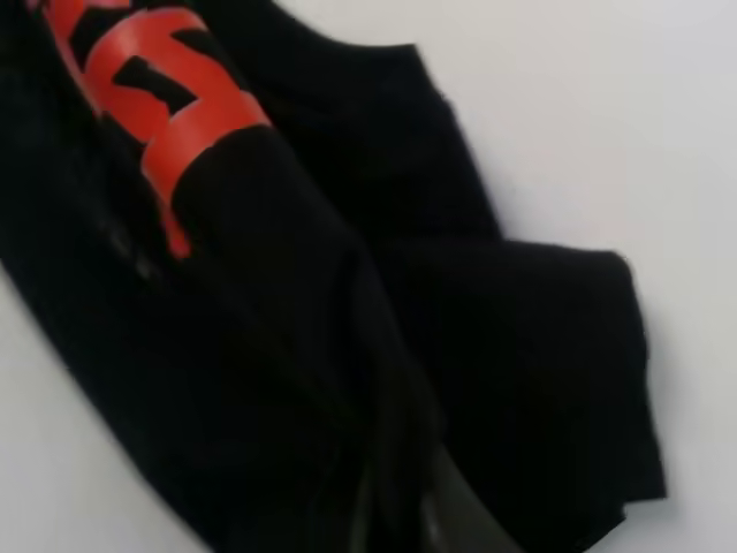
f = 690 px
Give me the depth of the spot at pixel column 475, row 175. 9.3in
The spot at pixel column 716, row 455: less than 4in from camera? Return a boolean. false
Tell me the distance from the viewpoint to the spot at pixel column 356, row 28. 9.5in
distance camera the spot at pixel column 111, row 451 9.5in
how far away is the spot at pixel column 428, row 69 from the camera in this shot 9.4in
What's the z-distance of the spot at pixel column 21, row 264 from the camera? 9.7in
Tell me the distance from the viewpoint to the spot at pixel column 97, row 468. 9.6in
